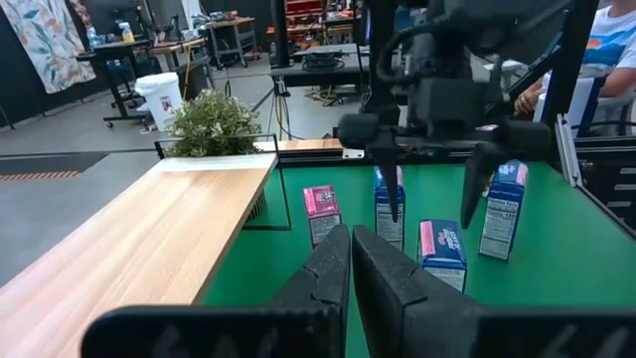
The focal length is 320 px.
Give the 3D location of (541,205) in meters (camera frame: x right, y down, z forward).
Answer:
(0.386, 0.041, 0.560)

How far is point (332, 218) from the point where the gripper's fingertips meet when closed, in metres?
0.289

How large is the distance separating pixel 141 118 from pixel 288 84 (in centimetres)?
327.2

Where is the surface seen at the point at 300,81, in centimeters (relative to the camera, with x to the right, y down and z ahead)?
(-7.1, -35.3, 112.5)

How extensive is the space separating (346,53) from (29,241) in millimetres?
2234

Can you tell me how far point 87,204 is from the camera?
7.583ft

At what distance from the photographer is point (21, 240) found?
2003 millimetres

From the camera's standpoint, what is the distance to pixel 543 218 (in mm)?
530

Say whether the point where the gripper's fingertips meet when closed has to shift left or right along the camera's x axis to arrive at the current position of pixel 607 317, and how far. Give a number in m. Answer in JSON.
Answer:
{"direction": "right", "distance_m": 0.021}

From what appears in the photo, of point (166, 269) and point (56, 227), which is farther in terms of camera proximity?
point (56, 227)

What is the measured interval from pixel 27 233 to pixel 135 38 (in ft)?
8.248

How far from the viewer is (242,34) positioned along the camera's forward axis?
5.121 meters

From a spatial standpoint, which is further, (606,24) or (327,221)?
(606,24)

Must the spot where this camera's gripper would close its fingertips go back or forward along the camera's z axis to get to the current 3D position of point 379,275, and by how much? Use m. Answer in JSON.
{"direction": "back", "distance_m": 0.038}

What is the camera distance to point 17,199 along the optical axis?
8.115ft

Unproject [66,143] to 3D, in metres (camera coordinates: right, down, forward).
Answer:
(-2.784, -0.419, 3.482)

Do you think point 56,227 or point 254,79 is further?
point 254,79

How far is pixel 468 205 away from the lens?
0.995ft

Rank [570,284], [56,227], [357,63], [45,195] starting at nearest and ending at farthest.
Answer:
1. [570,284]
2. [357,63]
3. [56,227]
4. [45,195]

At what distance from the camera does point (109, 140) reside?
344.7 cm

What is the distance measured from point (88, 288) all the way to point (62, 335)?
4.7 centimetres

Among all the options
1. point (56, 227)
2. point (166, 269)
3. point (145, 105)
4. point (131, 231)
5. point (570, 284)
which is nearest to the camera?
point (166, 269)

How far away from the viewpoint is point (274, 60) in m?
1.183

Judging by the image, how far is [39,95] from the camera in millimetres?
4176

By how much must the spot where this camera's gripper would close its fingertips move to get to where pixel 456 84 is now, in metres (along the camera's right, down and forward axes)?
(0.093, -0.094, 0.134)

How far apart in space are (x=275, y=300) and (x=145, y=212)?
0.387 metres

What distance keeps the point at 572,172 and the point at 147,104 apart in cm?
374.2
